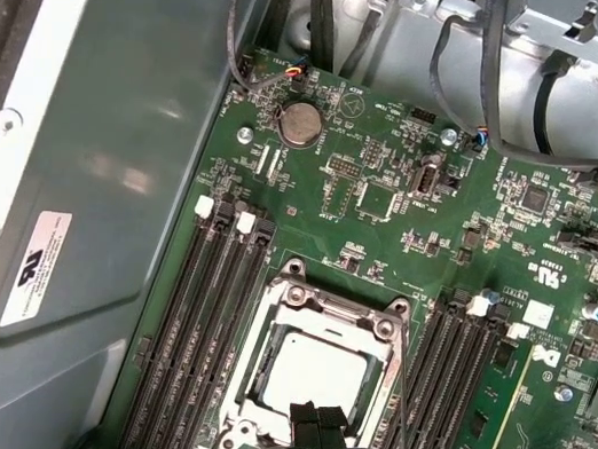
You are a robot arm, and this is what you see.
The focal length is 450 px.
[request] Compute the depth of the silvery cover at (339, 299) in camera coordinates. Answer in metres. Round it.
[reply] 0.22 metres
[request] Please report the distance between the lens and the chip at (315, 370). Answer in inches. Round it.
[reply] 8 inches
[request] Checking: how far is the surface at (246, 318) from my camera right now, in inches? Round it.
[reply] 9 inches
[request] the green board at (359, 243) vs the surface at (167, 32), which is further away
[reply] The green board at (359, 243)
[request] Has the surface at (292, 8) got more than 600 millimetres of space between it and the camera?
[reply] Nope
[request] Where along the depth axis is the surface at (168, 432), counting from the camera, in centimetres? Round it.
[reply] 22 centimetres
